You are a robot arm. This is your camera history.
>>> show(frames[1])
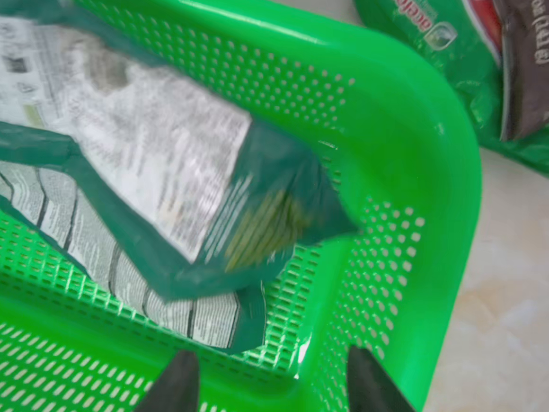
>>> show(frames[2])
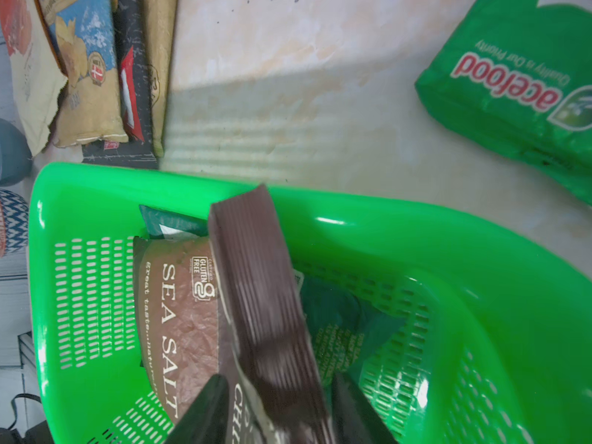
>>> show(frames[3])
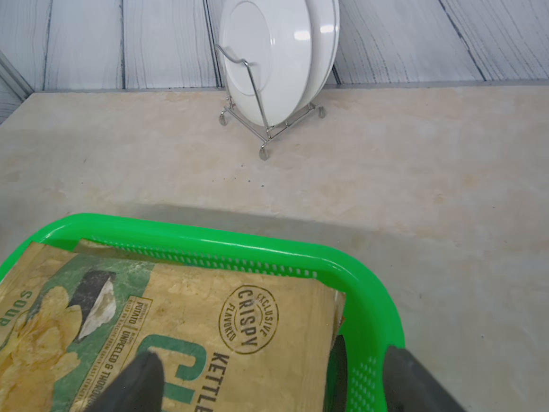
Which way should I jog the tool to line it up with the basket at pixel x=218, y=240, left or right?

left

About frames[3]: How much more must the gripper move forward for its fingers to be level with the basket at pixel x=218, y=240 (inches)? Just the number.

7

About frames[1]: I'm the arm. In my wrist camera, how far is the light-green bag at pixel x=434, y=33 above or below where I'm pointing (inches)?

3 up

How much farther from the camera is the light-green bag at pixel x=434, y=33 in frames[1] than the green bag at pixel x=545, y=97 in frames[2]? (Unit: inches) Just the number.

4

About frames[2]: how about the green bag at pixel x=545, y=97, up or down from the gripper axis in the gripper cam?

up

